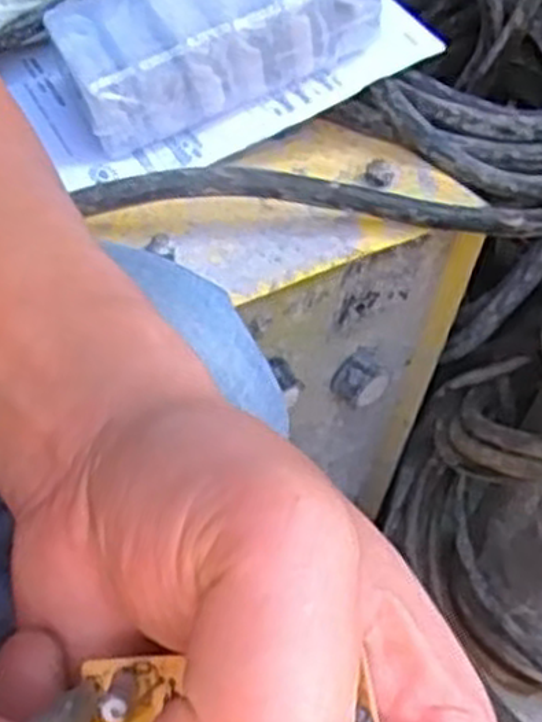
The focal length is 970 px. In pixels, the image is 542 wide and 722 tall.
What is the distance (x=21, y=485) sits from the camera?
0.219 meters

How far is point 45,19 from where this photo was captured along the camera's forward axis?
479mm

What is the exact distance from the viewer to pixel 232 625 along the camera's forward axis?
144mm

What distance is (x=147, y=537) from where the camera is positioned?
0.531 feet

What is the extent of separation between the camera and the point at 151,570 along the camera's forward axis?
16.2 cm

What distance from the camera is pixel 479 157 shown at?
51.6 cm

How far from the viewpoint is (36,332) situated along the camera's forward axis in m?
0.219

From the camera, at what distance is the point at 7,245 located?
234 mm

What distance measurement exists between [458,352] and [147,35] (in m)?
0.289

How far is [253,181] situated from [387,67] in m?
0.114

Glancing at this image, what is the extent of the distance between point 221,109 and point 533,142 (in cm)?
16.8

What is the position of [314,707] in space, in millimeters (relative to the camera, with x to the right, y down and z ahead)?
(5, 46, 140)

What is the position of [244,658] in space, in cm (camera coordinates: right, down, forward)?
(-0.4, 4.1, 14.1)

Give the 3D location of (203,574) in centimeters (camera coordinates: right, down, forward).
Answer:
(-1.1, 3.2, 15.4)

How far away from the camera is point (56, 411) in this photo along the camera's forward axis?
0.210 meters
